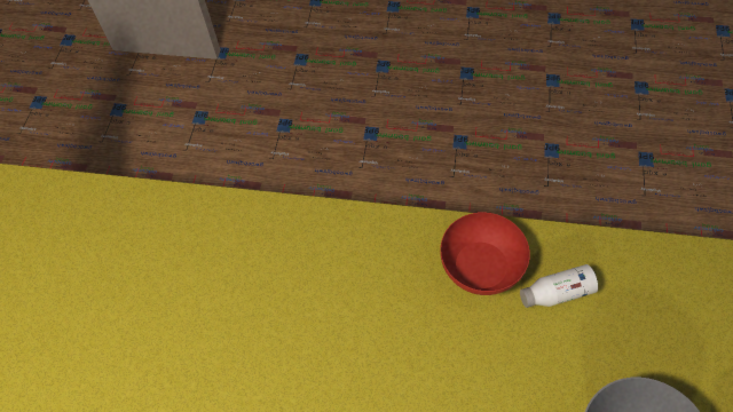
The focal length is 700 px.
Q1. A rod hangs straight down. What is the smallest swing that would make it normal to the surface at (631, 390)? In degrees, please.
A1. 69

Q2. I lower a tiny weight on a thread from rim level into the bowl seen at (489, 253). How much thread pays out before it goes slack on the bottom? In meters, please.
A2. 0.05

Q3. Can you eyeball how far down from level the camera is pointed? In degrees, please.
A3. 59

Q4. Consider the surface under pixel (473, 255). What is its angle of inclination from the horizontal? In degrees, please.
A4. 0

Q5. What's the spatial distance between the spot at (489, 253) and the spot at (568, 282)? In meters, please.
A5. 0.14

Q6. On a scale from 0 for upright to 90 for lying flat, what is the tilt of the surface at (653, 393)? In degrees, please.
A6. 21

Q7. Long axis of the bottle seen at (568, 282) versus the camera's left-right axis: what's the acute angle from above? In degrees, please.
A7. 16

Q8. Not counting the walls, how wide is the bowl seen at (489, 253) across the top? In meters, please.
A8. 0.14

